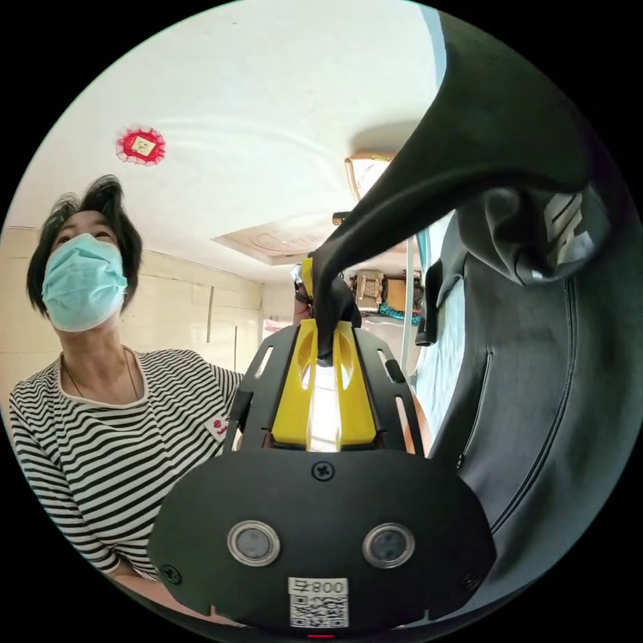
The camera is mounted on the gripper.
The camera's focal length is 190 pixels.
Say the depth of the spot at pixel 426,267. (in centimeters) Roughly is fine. I'd say 68 cm.
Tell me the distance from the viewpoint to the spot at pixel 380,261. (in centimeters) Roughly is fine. 171 cm from the camera.
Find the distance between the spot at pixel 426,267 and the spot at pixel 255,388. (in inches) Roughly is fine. It's about 31 in.
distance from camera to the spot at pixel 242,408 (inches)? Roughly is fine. It's about 3 in away.
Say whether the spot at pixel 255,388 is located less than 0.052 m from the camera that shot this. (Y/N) N.
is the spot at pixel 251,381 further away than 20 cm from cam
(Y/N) N.
